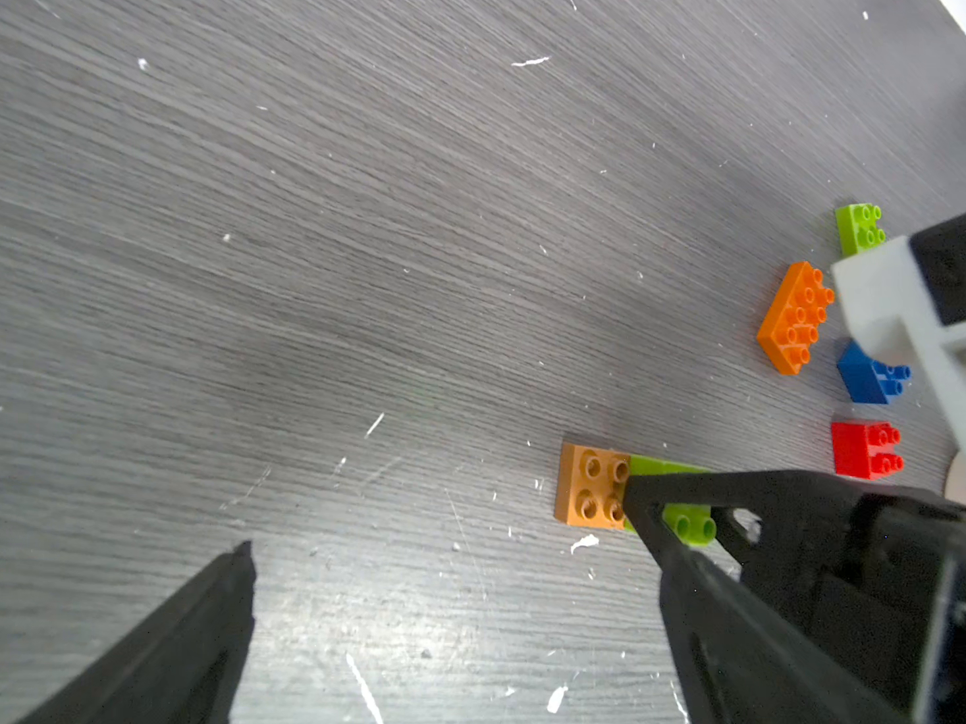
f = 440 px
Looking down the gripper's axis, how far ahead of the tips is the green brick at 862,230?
approx. 0.245 m
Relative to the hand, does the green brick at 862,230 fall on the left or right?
right
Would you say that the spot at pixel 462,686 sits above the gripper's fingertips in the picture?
no
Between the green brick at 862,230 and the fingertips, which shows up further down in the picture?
the fingertips
